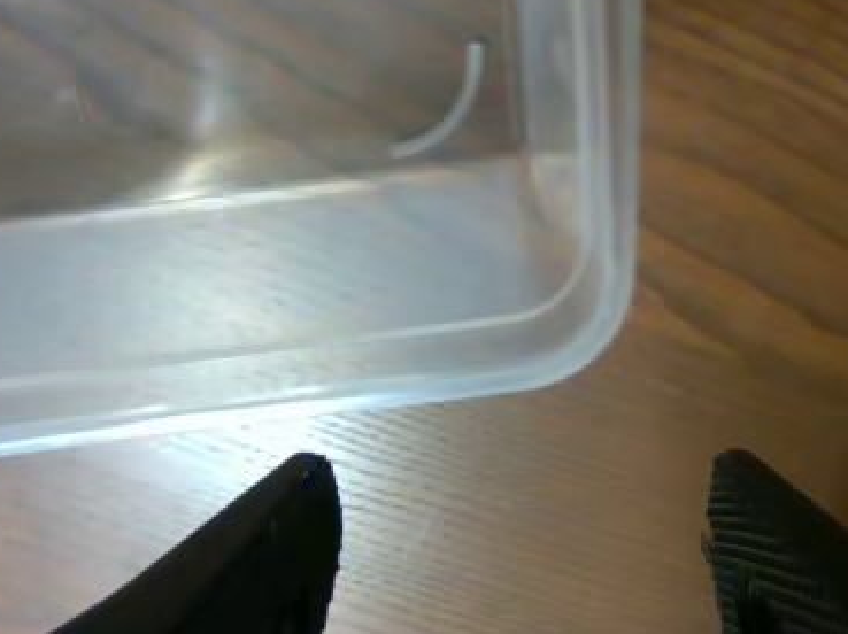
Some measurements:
Query: If the container at x=212, y=67 were shoved to the right across the picture, would it head toward the edge or the middle? Answer in JSON.
Result: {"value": "the middle"}
Query: Swinging the camera right or left would put the container at x=212, y=67 closer to the centre of view. Which is it? Answer in JSON.
Result: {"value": "left"}
